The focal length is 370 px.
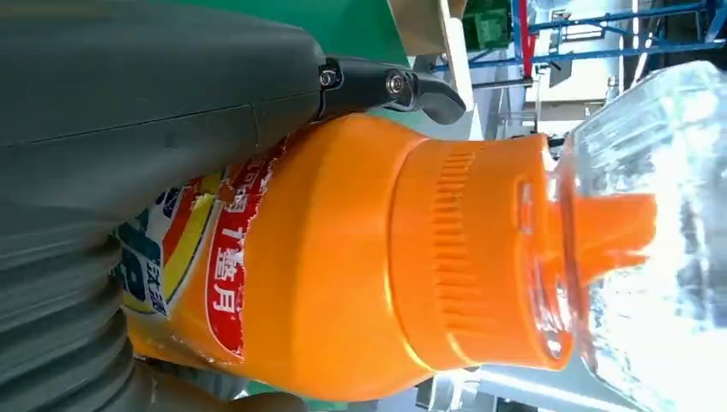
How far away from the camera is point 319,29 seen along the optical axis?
59.4 centimetres
